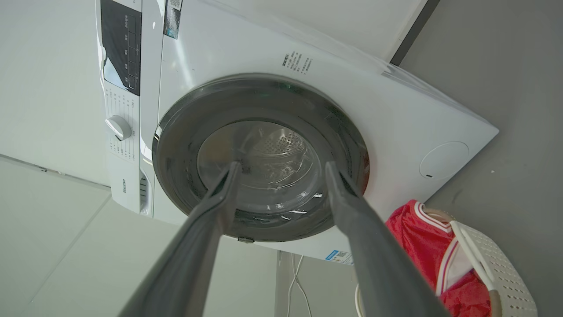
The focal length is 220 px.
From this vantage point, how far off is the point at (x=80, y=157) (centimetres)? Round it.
143
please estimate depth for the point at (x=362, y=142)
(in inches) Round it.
17
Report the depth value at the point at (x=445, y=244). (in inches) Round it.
18
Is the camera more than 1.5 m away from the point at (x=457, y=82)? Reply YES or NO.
NO
